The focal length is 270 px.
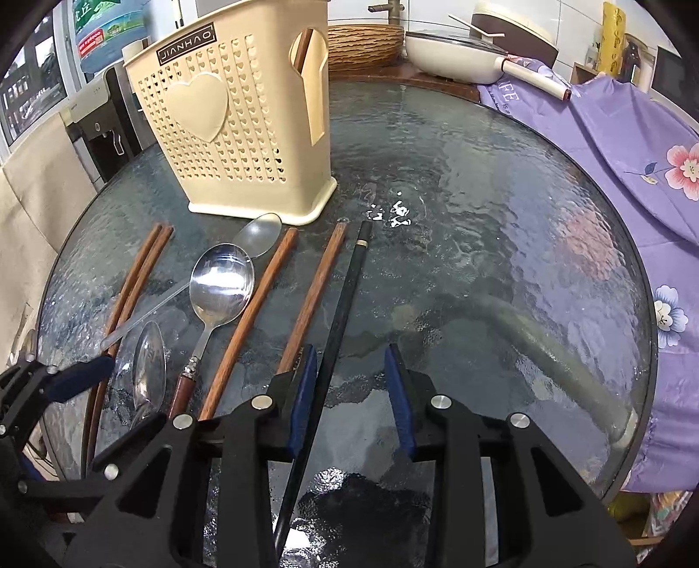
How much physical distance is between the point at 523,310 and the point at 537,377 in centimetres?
4.4

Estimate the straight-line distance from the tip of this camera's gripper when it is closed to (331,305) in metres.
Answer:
0.034

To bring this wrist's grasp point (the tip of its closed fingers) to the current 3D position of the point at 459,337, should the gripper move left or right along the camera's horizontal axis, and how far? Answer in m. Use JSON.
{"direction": "right", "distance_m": 0.059}

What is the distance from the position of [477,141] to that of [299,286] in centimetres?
29.2

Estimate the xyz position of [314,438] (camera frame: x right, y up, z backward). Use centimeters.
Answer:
(-1.6, -7.3, -11.0)

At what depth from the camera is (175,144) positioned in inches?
5.99

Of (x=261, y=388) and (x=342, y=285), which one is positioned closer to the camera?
(x=261, y=388)

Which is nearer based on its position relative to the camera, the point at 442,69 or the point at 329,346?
the point at 329,346

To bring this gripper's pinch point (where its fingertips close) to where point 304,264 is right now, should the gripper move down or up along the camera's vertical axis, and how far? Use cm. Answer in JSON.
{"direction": "up", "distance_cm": 4.7}

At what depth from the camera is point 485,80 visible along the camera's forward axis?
0.464 m

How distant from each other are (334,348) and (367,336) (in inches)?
0.72

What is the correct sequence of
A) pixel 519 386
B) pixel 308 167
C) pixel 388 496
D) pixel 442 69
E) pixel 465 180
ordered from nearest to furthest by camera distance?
pixel 388 496, pixel 519 386, pixel 308 167, pixel 465 180, pixel 442 69

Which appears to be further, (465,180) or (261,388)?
(465,180)

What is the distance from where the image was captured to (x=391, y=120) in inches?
12.36

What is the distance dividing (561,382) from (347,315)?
136mm

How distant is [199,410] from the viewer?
115mm

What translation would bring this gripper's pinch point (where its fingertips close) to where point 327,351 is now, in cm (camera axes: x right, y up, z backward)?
(-1.2, 0.0, -0.6)

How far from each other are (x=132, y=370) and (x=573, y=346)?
280 mm

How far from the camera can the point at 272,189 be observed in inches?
6.76

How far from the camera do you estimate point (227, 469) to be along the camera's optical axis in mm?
48

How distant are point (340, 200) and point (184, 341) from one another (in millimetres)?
154

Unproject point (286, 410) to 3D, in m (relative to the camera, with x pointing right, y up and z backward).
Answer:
(-0.020, -0.040, -0.075)

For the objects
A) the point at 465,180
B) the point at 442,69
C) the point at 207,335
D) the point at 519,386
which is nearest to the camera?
the point at 519,386

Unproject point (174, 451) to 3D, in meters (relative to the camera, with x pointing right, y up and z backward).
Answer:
(-0.045, -0.044, -0.048)

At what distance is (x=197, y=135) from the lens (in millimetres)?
141

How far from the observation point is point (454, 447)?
2.19 inches

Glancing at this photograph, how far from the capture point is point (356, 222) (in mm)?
191
